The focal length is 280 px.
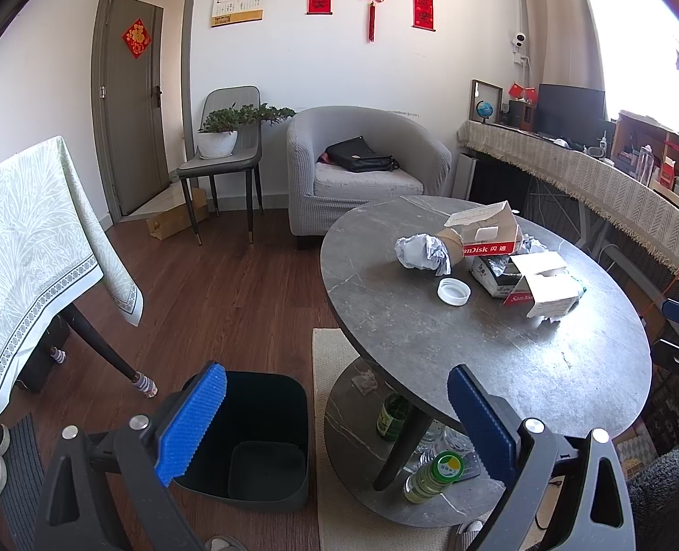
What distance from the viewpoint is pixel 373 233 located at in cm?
35.3

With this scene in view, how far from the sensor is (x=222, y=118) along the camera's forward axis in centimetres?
107.7

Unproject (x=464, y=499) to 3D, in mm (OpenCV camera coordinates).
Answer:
(240, 418, 357)

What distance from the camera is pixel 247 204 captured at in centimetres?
130.9

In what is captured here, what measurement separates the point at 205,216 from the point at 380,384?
1563 mm

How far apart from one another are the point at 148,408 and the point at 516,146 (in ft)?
6.013

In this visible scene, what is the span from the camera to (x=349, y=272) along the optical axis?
0.908 ft

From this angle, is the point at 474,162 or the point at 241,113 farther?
the point at 474,162

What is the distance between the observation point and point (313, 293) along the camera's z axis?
3.552ft

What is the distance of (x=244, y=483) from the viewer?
481mm

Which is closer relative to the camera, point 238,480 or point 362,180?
point 238,480

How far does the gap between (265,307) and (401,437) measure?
2.622 ft

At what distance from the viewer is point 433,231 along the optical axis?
14.71 inches

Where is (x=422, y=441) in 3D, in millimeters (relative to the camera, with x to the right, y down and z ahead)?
(163, 322, 457)

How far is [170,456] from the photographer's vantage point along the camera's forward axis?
5.8 cm

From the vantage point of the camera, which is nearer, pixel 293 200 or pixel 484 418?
pixel 484 418

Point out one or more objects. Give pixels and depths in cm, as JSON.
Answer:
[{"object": "open brown-and-white cardboard box", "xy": [489, 238], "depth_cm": 26.2}]

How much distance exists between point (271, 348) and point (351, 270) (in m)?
0.649
